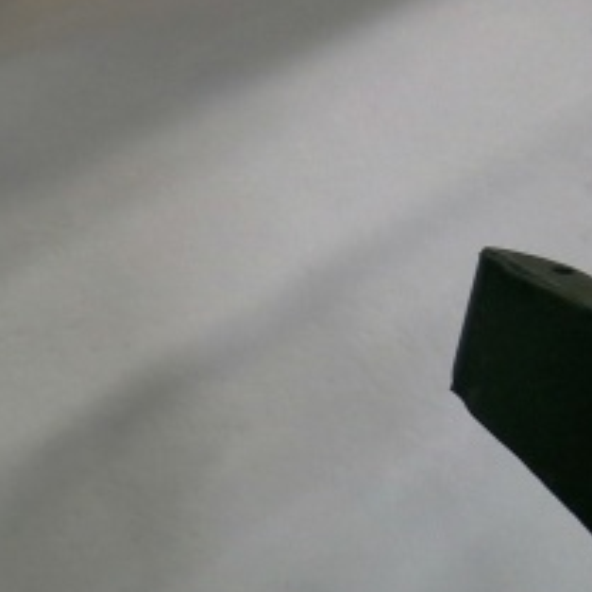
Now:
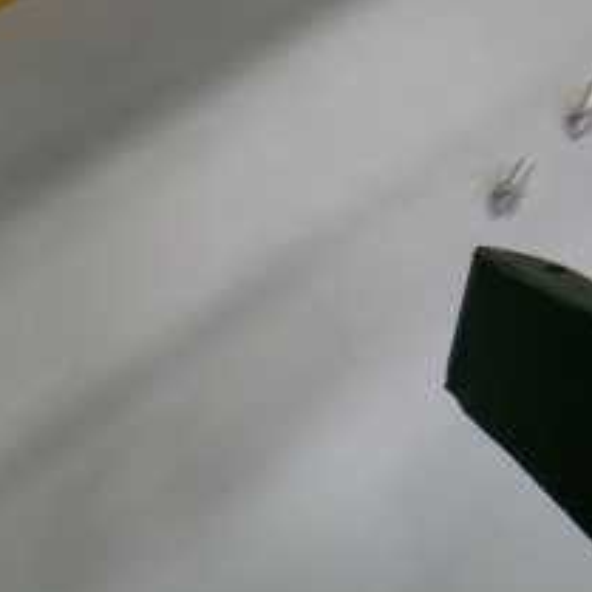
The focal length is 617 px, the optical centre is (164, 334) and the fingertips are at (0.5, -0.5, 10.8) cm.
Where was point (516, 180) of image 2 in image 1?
out of view
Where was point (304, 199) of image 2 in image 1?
[390, 183]
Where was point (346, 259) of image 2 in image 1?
[439, 249]
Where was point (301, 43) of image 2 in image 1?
[390, 23]
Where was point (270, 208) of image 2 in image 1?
[350, 190]
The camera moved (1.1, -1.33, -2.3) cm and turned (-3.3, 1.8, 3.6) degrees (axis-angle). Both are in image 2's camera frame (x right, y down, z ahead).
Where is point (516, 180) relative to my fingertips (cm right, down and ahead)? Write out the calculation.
In image 1: out of view, so can't triangulate
Depth by eye ~ 19.2 cm
Right of the camera = (x - centre x) * depth / focal length = (516 - 164) * 19.2 / 617 = 11.0 cm
Down from the camera = (y - centre y) * depth / focal length = (180 - 334) * 19.2 / 617 = -4.8 cm
Offset = (right, down, depth) - fingertips = (11.0, -4.8, 19.2) - (0.5, -0.5, 10.8) = (10.5, -4.3, 8.4) cm
Between the fingers? no
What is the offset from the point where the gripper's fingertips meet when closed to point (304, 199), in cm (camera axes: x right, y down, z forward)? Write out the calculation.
In image 1: (390, 183)
Lens distortion: small
Corrected for the turn = (390, 183) rotated by (3.3, -1.8, -3.6) degrees = (361, 133)
Disparity in y = 133 - 199 = -66 px
Pixels from centre = 133 - 334 = -201 px
Depth = (focal length * move down - pixels from centre * move ahead) / disparity = (617 * (-1.33) - (-201) * (-2.3)) / (-66) = (-820.61 - 462.3) / (-66) = -1282.91 / (-66) = 19.4 cm
Right of the camera = (x - centre x) * depth / focal length = (304 - 164) * 19.4 / 617 = 4.4 cm
Down from the camera = (y - centre y) * depth / focal length = (199 - 334) * 19.4 / 617 = -4.2 cm
Offset = (right, down, depth) - fingertips = (4.4, -4.2, 19.4) - (0.5, -0.5, 10.8) = (3.9, -3.7, 8.6) cm
Between the fingers? no
